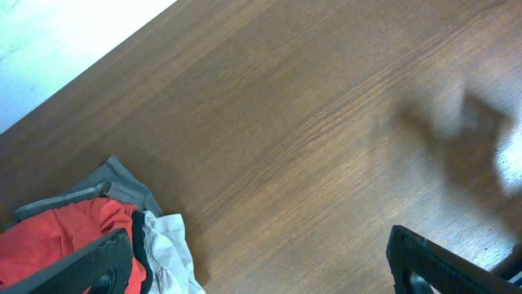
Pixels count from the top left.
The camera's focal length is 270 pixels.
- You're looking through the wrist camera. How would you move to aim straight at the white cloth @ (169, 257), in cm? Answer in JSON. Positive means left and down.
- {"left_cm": 14.3, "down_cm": 25.9}
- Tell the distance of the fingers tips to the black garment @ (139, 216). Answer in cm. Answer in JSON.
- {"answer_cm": 38.7}
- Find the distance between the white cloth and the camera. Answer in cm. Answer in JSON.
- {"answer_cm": 40.6}
